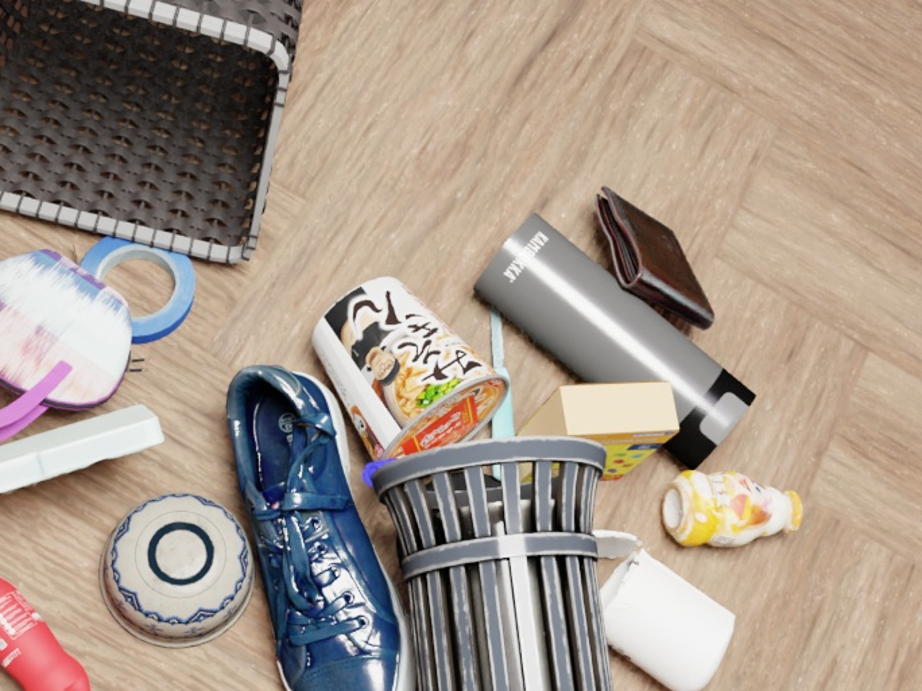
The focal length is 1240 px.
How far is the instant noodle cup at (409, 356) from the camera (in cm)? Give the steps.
Edge pixels: (331, 305), (473, 436)
Real size across the line of sight ≈ 15.1 cm
Size in pixels = √((473 - 331)² + (436 - 305)²) = 193 px
Depth = focal length × real size / size in pixels = 1240 × 15.1 / 193 = 97.0 cm
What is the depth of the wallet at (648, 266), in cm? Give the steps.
Edge pixels: (601, 187), (708, 328)
Real size across the line of sight ≈ 15.0 cm
Size in pixels = √((708 - 601)² + (328 - 187)²) = 177 px
Depth = focal length × real size / size in pixels = 1240 × 15.0 / 177 = 105.1 cm
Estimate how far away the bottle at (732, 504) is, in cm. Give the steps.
Edge pixels: (661, 508), (802, 508)
Real size across the line of sight ≈ 11.6 cm
Size in pixels = 802 - 661 = 141 px
Depth = focal length × real size / size in pixels = 1240 × 11.6 / 141 = 102.0 cm
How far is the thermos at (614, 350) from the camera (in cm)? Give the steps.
Edge pixels: (500, 248), (728, 434)
Real size across the line of sight ≈ 24.5 cm
Size in pixels = √((728 - 500)² + (434 - 248)²) = 294 px
Depth = focal length × real size / size in pixels = 1240 × 24.5 / 294 = 103.3 cm
